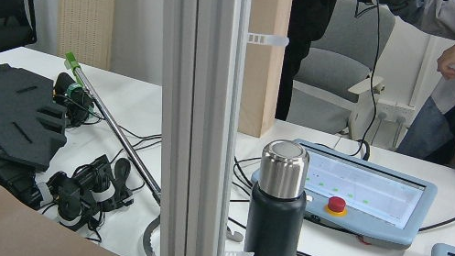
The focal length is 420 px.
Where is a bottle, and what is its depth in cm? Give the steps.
Pixel: (278, 197)
Edge pixels: (248, 219), (300, 227)
Size in pixels = √((300 − 248)² + (227 − 219)²) = 53 px
Actual size ≈ 6.6 cm
Distance from the camera = focal length × actual size / size in pixels = 420 × 6.6 / 53 = 52.3 cm
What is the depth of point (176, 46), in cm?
33.9
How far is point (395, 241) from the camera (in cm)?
69.5
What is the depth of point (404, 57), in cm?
205.3
